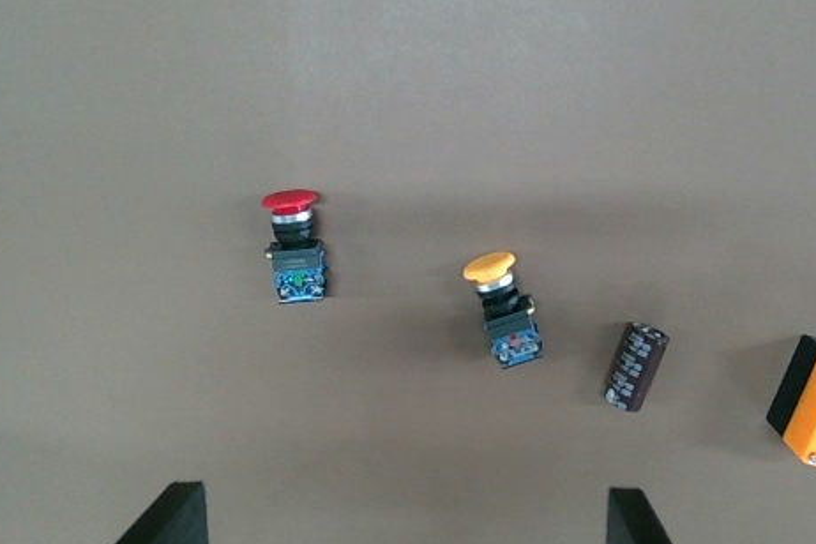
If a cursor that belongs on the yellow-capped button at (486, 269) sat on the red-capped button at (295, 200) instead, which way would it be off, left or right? left
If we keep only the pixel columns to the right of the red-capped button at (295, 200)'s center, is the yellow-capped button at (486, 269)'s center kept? yes
